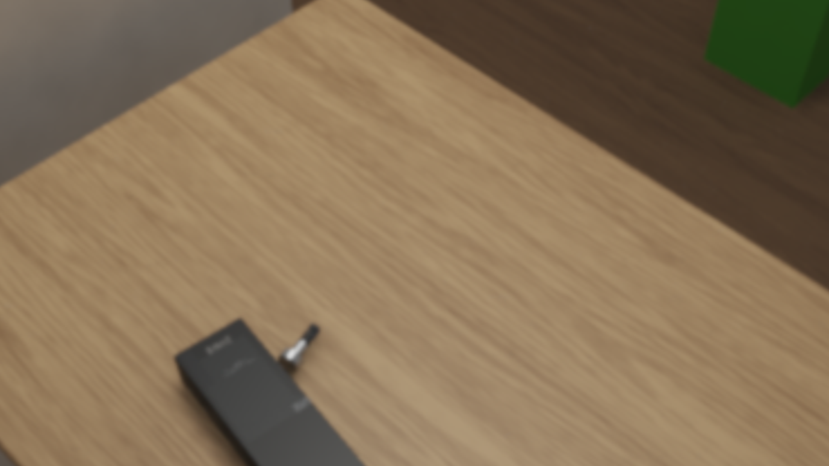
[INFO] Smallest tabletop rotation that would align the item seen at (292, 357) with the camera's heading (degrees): 30
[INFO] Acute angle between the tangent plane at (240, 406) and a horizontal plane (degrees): 0
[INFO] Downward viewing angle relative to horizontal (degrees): 49
